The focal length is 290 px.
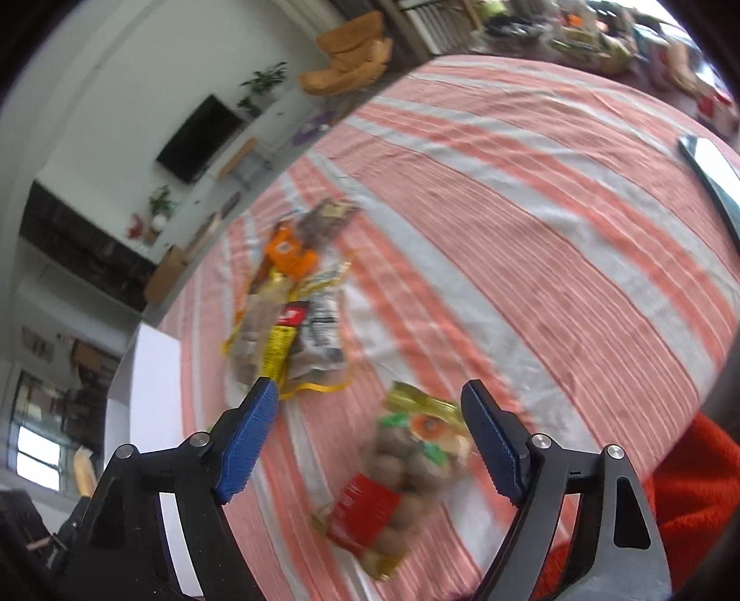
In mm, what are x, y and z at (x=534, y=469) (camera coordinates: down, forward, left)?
(45, 60, -47)

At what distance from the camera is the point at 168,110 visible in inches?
67.82

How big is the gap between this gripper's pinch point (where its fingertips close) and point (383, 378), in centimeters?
9.9

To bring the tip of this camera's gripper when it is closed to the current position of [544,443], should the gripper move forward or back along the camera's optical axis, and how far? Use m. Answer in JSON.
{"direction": "back", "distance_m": 0.064}

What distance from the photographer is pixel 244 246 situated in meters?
0.494

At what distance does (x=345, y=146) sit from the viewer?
0.451 m

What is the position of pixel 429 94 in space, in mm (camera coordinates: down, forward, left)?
(-375, 395, -111)

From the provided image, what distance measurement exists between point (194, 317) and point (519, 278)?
1.820 ft

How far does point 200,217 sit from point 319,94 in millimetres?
1768

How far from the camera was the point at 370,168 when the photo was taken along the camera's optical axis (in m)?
0.369

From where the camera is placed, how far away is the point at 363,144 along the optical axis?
418 millimetres

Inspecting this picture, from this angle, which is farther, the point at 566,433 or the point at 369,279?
the point at 369,279

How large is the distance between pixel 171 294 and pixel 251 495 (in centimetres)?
298.1

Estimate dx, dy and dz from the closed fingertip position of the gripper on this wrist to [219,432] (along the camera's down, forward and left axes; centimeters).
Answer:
(0.2, -5.6, 4.6)

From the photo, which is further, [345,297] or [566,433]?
[345,297]

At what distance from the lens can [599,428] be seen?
0.121 m

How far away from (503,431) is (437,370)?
5.10 inches

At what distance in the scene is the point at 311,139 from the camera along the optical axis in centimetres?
195.4

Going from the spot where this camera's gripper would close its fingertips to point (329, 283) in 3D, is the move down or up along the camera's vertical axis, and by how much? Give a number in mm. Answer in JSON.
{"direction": "up", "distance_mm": 59}

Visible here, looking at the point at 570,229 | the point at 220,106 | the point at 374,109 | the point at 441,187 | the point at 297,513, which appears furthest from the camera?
the point at 220,106

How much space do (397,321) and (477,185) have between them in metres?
0.160

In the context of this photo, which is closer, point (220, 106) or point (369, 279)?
point (369, 279)

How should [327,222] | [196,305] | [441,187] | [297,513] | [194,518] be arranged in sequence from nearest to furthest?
1. [194,518]
2. [297,513]
3. [441,187]
4. [327,222]
5. [196,305]

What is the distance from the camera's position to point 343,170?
1.343ft

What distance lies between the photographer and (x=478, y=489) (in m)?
0.148

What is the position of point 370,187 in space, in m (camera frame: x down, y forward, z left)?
(-0.154, 0.348, -0.005)

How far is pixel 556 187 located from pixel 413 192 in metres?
0.158
